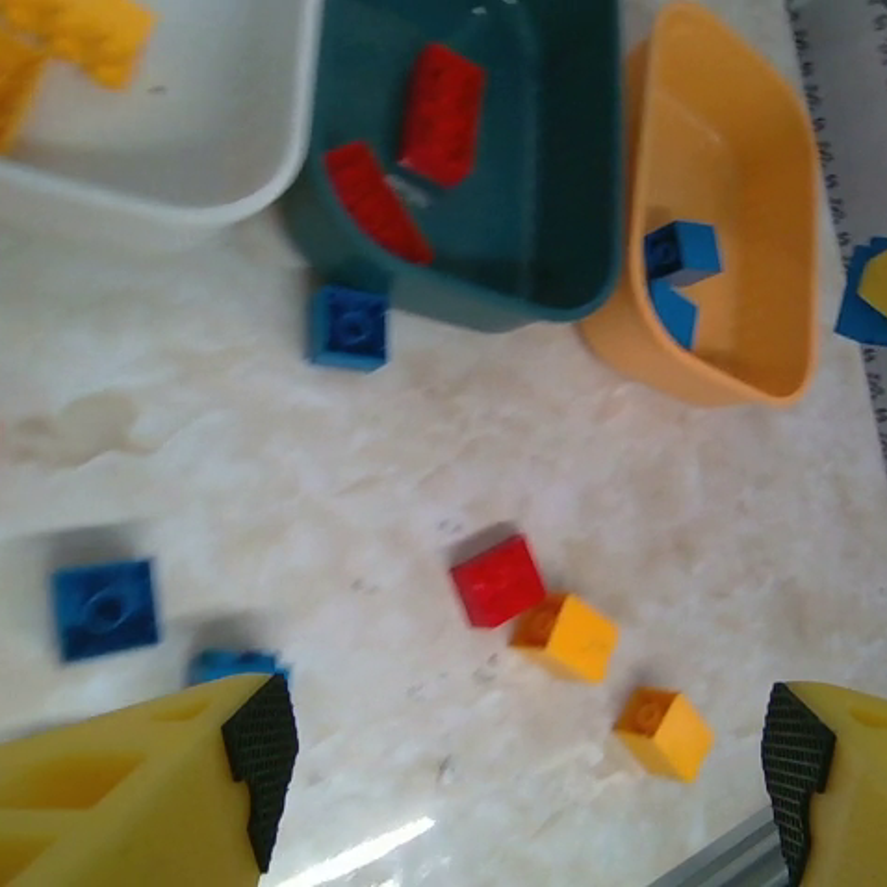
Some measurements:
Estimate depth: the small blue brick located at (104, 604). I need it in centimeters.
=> 25.3 centimeters
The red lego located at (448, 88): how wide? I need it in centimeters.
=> 3.9 centimeters
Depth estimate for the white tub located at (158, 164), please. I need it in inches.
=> 12.0 inches
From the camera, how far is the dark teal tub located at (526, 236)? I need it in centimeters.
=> 41.9 centimeters
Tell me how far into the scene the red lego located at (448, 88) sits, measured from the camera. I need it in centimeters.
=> 37.7 centimeters
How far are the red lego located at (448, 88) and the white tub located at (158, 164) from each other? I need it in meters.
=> 0.151 meters
